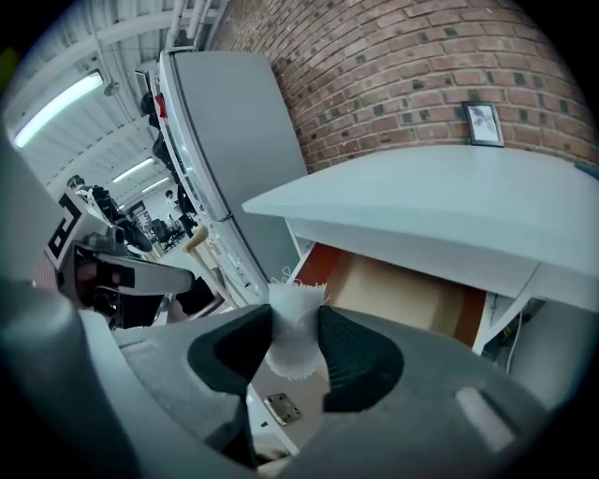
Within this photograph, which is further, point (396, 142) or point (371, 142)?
point (371, 142)

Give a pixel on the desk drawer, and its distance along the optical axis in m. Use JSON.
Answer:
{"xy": [401, 290], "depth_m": 0.219}

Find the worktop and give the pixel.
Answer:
(440, 202)

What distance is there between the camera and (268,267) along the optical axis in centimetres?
70.4

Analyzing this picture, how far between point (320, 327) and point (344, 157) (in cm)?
73.7

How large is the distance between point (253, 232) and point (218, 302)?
336 mm

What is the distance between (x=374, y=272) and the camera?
27.2 centimetres

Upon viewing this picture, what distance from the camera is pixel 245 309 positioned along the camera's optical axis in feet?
0.273

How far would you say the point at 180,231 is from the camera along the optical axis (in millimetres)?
4600

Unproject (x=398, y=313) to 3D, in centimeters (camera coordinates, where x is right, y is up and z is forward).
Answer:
(18.1, -13.4, 20.1)

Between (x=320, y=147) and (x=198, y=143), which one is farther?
(x=320, y=147)

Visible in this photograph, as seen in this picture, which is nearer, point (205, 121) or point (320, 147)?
point (205, 121)

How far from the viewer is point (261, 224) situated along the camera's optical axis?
0.645 metres

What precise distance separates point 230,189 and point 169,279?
0.501 meters

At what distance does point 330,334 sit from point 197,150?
0.648 metres

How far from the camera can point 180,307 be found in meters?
0.508

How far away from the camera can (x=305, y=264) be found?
280mm

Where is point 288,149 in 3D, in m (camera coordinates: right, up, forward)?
(-0.038, 0.460, 0.661)

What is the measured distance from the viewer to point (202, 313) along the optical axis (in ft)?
1.535
